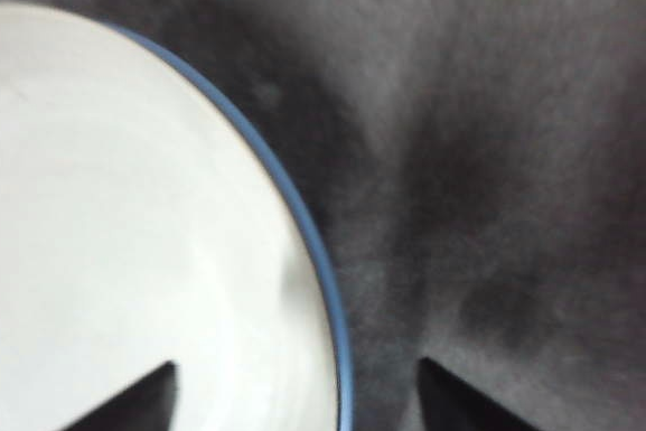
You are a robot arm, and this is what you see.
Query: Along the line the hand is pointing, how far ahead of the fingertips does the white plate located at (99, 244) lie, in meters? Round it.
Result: 0.06 meters
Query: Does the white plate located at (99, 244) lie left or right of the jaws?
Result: left
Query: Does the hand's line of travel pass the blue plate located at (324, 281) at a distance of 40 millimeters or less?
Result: yes
